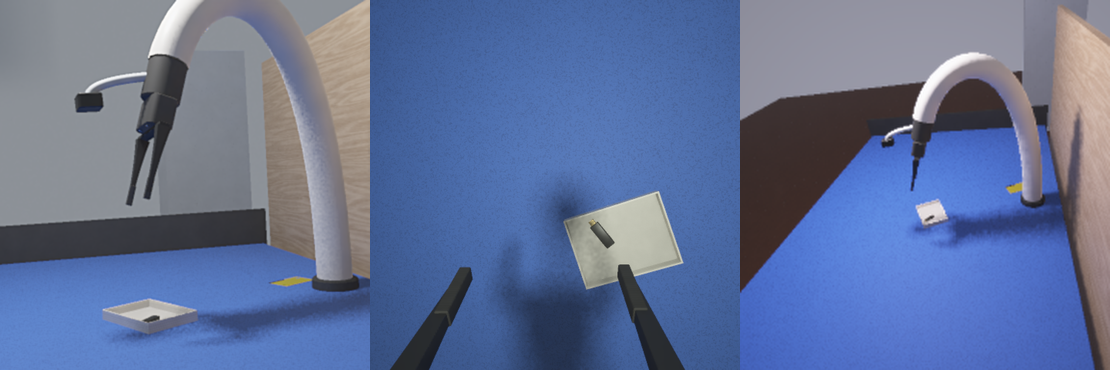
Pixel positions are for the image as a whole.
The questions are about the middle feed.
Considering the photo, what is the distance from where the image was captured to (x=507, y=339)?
363mm

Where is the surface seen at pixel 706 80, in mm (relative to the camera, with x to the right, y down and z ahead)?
(198, -137, 308)

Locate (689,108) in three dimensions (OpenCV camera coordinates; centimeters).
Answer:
(17.8, -10.1, 31.2)

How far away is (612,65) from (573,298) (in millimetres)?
331

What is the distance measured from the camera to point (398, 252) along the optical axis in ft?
1.265

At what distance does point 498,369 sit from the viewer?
36.7 centimetres

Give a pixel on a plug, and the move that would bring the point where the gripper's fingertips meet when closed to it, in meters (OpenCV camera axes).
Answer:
(601, 233), offset (0.070, 0.014, 0.181)

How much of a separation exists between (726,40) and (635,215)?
0.832 ft

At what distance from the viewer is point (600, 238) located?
32.6 centimetres

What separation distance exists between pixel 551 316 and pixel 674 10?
454 millimetres

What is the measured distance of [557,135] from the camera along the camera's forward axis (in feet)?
1.115

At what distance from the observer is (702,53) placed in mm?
307

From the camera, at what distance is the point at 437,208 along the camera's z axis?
37.2 cm

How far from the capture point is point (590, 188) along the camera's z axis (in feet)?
1.101

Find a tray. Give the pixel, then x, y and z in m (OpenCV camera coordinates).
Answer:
[630,236], at (0.105, 0.071, 0.327)

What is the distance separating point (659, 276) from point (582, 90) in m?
0.280
